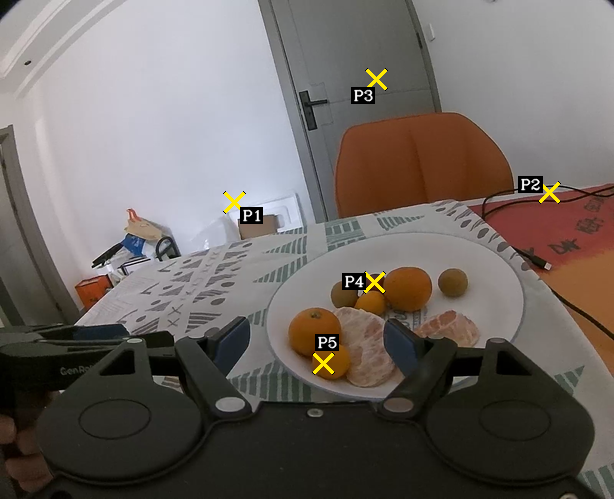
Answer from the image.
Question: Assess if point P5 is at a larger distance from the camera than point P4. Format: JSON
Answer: {"answer": false}

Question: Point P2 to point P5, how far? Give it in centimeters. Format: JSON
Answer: {"answer_cm": 55.7}

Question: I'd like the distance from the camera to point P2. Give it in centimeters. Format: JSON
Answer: {"answer_cm": 42.1}

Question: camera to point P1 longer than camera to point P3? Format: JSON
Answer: {"answer": true}

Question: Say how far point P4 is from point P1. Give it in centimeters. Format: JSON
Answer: {"answer_cm": 165.1}

